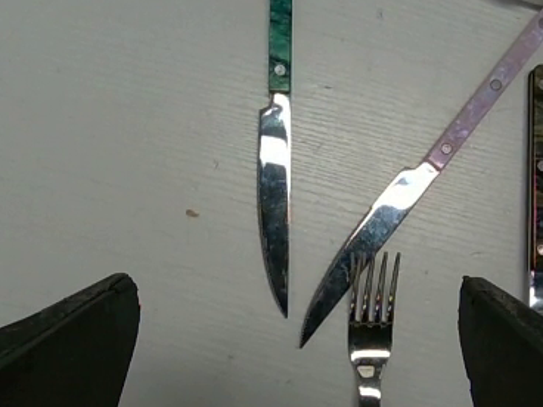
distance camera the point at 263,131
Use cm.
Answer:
31.8 centimetres
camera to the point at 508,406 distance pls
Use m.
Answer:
0.104 metres
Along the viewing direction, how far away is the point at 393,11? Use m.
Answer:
0.325 metres
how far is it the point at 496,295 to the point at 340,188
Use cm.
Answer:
19.8 centimetres
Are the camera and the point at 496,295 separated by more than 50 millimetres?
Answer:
yes
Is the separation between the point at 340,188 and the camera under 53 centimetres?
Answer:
yes
